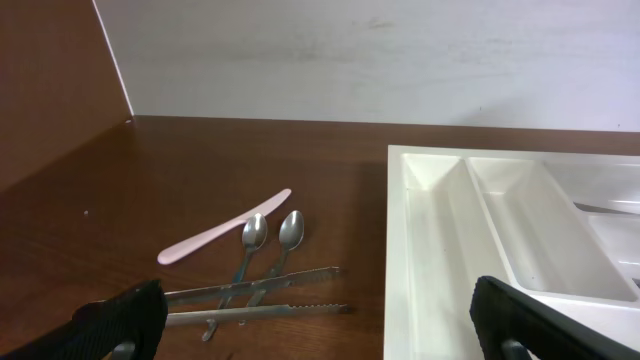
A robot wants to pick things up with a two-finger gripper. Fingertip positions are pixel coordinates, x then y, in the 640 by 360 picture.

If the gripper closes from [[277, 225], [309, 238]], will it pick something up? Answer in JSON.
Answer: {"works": true}

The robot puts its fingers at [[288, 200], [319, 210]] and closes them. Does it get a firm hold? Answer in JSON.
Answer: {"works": false, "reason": "misses"}

